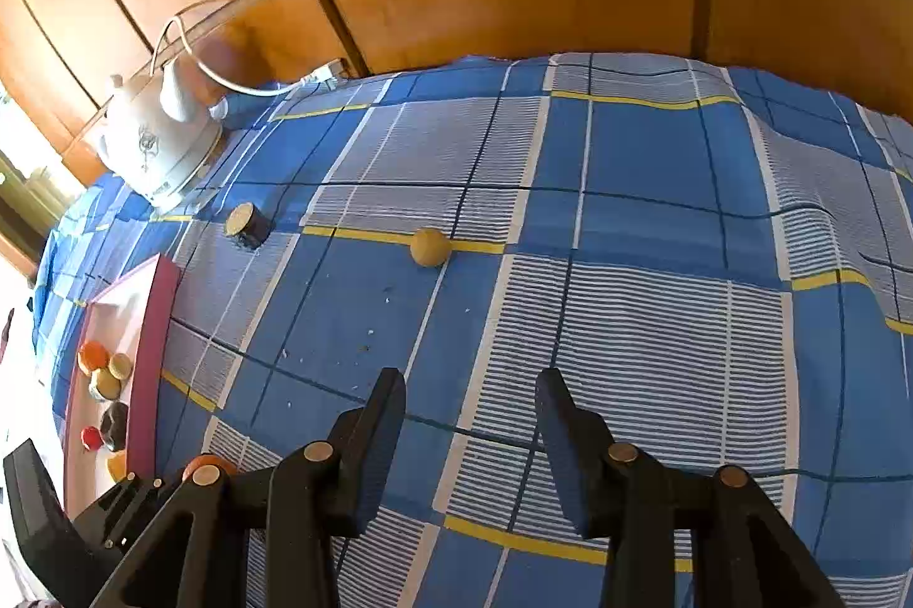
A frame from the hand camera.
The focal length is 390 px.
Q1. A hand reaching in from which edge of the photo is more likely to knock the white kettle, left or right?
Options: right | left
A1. left

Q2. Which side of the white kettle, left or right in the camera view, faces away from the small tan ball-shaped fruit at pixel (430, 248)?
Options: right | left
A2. left

